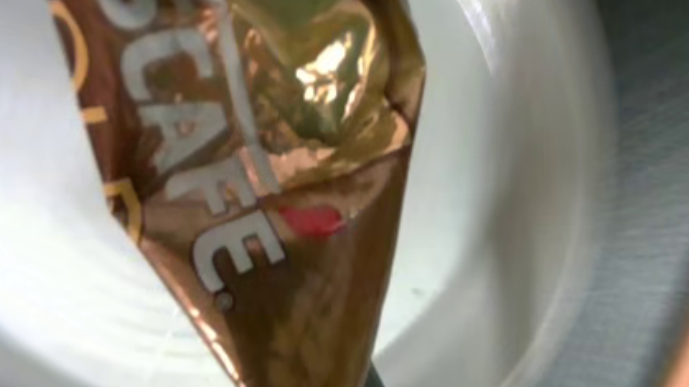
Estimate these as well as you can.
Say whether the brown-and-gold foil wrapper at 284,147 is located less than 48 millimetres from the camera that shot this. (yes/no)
no

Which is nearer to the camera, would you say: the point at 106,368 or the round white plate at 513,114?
the round white plate at 513,114

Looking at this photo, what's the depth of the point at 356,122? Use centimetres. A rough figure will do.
10 centimetres

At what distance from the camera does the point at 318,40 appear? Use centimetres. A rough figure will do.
9 centimetres

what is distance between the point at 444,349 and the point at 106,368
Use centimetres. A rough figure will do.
9 centimetres

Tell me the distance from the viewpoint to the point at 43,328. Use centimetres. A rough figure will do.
14 centimetres

